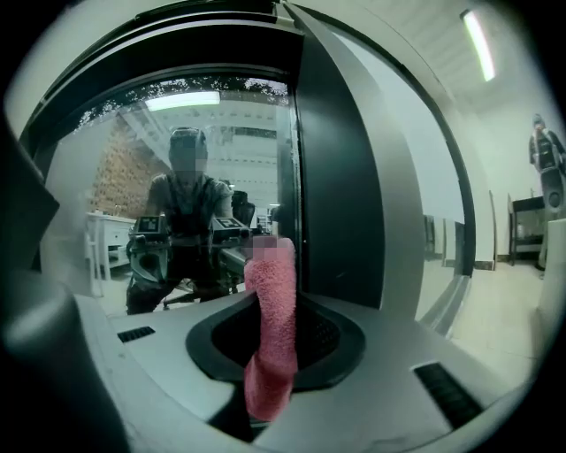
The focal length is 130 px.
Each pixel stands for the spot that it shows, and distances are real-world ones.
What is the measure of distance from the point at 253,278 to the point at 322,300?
0.05 m

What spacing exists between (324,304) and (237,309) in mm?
50

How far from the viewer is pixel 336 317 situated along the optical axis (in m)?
0.06

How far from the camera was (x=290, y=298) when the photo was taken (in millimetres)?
78

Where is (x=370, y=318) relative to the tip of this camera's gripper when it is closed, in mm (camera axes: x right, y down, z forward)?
(50, -8, -58)

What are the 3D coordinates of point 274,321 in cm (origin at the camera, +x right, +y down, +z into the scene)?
(-0.5, 6.3, 7.5)

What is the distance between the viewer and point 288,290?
0.08m

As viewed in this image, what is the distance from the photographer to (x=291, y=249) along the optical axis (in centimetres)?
8.8

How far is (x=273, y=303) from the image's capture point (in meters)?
0.08

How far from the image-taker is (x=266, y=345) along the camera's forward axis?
0.245ft

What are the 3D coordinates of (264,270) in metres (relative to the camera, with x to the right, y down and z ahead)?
(-0.011, 0.029, 0.081)

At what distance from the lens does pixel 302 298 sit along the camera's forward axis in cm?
8.3

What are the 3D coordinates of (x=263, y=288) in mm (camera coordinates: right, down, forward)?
(-11, 41, 79)

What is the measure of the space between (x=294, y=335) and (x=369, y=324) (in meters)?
0.06

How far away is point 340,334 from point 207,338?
0.06m

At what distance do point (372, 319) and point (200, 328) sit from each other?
0.259 ft

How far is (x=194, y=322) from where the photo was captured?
4.6cm

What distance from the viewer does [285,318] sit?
0.247 feet
